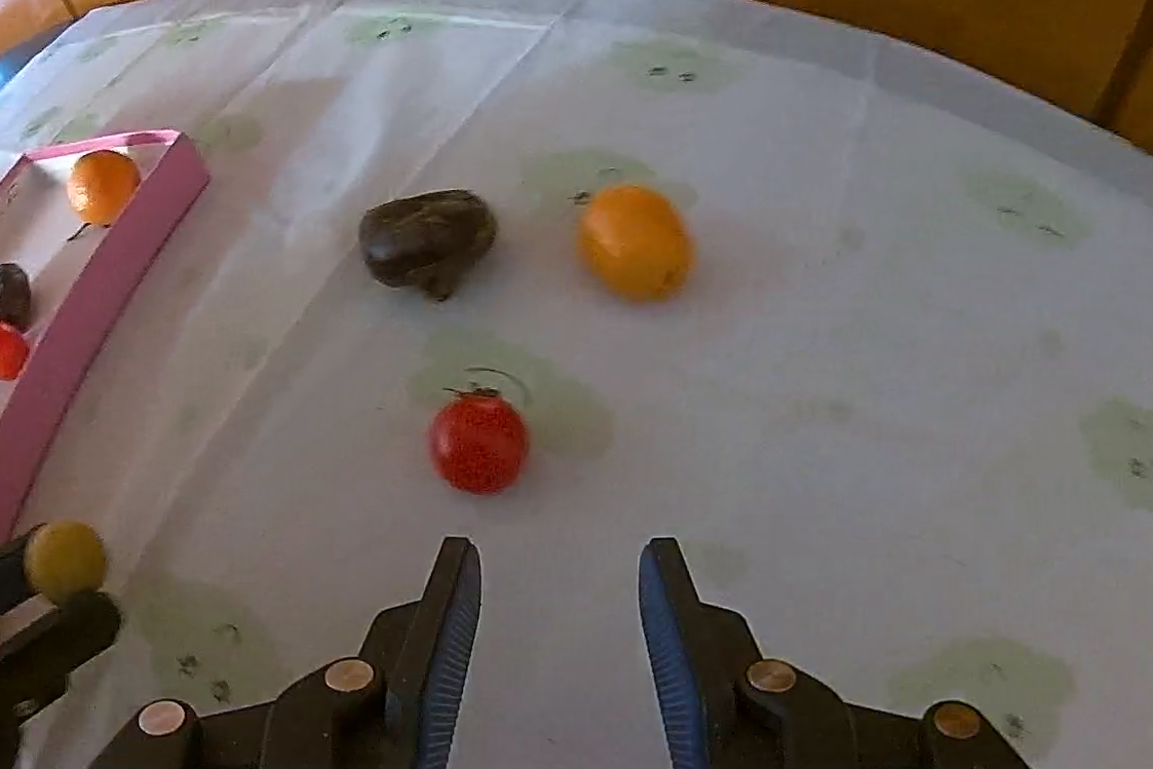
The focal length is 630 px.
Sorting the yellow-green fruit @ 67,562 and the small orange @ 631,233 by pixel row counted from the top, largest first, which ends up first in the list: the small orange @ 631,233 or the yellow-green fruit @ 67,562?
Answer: the yellow-green fruit
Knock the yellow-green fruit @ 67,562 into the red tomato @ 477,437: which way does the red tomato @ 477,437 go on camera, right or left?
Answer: right
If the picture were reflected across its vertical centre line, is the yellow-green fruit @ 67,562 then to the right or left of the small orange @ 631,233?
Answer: right
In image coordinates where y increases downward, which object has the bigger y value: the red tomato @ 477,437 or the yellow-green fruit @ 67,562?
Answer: the yellow-green fruit
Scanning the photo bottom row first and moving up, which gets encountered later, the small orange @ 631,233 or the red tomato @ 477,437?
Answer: the small orange
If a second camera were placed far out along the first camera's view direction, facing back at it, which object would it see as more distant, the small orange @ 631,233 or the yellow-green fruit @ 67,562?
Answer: the yellow-green fruit
